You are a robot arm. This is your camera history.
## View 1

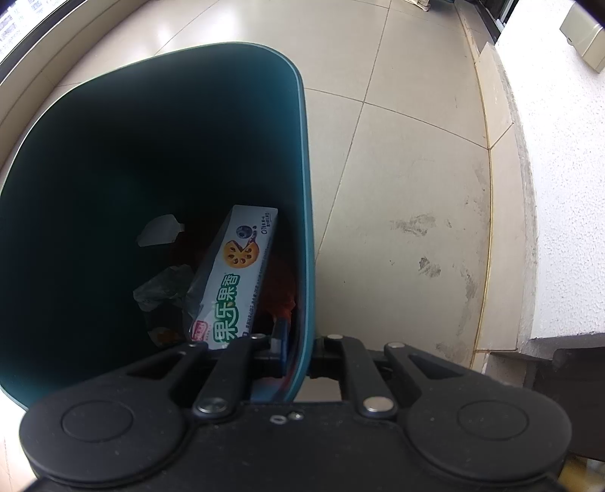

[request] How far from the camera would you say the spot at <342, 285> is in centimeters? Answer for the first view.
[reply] The depth is 38.5 centimetres.
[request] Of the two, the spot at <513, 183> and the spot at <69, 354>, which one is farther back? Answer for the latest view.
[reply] The spot at <513, 183>.
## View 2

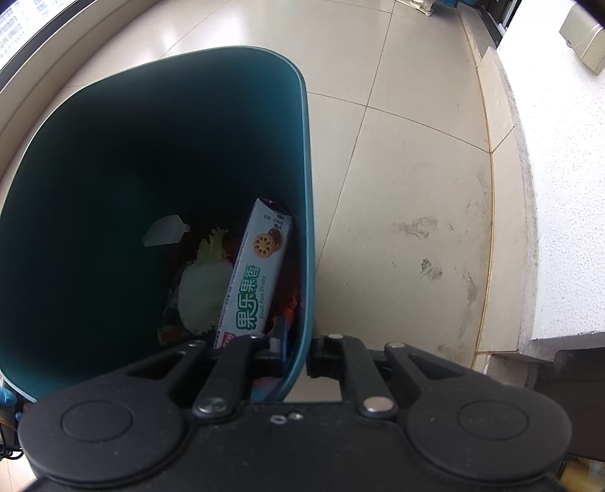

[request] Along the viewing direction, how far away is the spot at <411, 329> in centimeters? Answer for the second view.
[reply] It's about 37.0 centimetres away.
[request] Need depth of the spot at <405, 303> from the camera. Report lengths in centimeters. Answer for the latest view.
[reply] 38.0 centimetres.
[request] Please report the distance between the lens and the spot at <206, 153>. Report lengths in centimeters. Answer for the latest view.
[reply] Roughly 23.2 centimetres from the viewpoint.
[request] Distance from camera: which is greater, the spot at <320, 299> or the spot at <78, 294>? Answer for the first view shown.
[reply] The more distant is the spot at <320, 299>.
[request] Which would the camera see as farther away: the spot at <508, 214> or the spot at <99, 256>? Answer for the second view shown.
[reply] The spot at <508, 214> is further.
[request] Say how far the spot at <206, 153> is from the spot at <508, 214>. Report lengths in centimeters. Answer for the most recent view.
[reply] Best guess: 42.8 centimetres.
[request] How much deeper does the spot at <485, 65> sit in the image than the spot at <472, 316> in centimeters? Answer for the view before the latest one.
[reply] Roughly 8.7 centimetres.
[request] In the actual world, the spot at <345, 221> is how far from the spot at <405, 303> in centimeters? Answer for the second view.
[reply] Roughly 14.7 centimetres in a straight line.
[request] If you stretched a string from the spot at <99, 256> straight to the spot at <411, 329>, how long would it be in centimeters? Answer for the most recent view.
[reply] Approximately 39.4 centimetres.
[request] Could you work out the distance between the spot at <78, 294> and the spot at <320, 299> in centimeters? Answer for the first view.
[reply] It comes to 29.4 centimetres.
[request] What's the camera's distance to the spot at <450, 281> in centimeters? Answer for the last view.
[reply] 38.6 centimetres from the camera.
